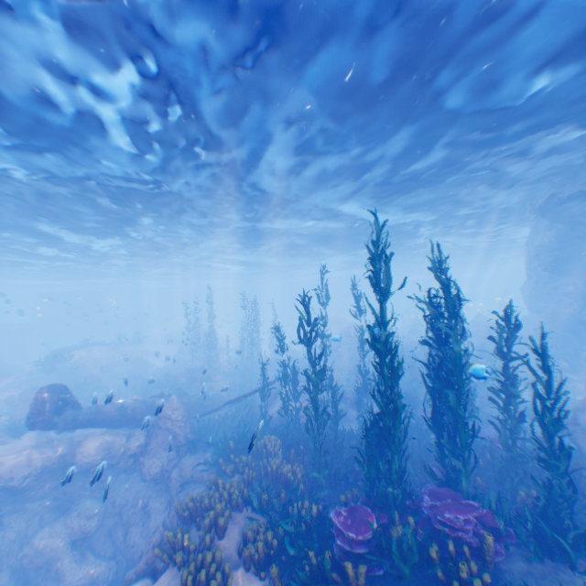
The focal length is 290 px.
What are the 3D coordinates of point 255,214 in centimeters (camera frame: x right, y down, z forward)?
(-251, -518, 1939)

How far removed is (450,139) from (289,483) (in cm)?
1381

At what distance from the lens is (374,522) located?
6.66 meters

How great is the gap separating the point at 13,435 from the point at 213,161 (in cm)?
1753

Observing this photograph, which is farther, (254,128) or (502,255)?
(502,255)

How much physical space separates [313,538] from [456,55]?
12445 millimetres

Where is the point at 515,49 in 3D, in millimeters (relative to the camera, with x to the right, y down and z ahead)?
(5642, -6177, 7445)

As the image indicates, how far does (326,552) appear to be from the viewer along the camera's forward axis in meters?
6.46

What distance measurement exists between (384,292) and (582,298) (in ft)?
72.2

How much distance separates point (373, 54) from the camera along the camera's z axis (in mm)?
7391

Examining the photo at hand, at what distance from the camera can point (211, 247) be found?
2873cm

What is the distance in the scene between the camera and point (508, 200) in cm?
1880

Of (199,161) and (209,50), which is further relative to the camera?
(199,161)

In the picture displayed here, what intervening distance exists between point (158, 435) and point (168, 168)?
1253cm

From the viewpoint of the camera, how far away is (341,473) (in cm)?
1018

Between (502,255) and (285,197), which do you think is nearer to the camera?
(285,197)

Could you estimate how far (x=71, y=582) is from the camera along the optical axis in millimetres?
11609

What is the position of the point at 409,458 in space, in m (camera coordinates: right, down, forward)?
(4.51, 6.39, 11.33)

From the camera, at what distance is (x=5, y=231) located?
20500mm

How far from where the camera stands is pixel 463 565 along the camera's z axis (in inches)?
215

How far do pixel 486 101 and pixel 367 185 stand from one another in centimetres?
656

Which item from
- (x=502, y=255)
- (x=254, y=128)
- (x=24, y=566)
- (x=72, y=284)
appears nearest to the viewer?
(x=254, y=128)

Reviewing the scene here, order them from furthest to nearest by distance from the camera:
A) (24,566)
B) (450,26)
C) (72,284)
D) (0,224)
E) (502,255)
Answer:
1. (72,284)
2. (502,255)
3. (0,224)
4. (24,566)
5. (450,26)
